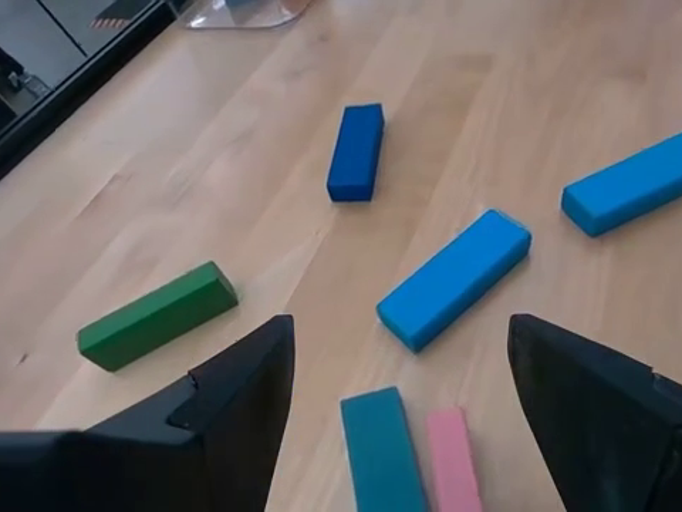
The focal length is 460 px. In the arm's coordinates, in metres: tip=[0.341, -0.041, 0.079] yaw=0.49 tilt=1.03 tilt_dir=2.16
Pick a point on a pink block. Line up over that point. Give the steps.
Pink block: pixel (452, 458)
Spot straight below the gripper: (417, 441)
Gap right in the picture ≈ 0.012 m
Gap up in the picture ≈ -0.010 m
Picture right, in the arm's axes = (cos(yaw), sin(yaw)) = (cos(0.49), sin(0.49)) = (0.882, 0.471)
Picture up, in the arm's axes = (-sin(yaw), cos(yaw)) = (-0.471, 0.882)
Move = gap right × picture right + gap up × picture up = 0.012 × (0.882, 0.471) + (-0.010) × (-0.471, 0.882) = (0.015, -0.003) m
Goal = tip + move = (0.341, -0.041) + (0.015, -0.003) = (0.356, -0.044) m
Distance to move = √(0.015² + (-0.003)²) = 0.015 m
Already lined up (within 0.02 m)? 0.015 < 0.02, so yes
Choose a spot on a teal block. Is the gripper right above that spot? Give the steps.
Teal block: pixel (381, 447)
Spot straight below the gripper: (417, 441)
Gap right in the picture ≈ -0.013 m
Gap up in the picture ≈ -0.002 m
Picture right, in the arm's axes = (cos(yaw), sin(yaw)) = (cos(0.49), sin(0.49)) = (0.882, 0.471)
Picture up, in the arm's axes = (-sin(yaw), cos(yaw)) = (-0.471, 0.882)
Move = gap right × picture right + gap up × picture up = -0.013 × (0.882, 0.471) + (-0.002) × (-0.471, 0.882) = (-0.011, -0.008) m
Goal = tip + move = (0.341, -0.041) + (-0.011, -0.008) = (0.330, -0.049) m
Distance to move = √((-0.011)² + (-0.008)²) = 0.014 m
Lined up (within 0.02 m)? 0.014 < 0.02, so yes
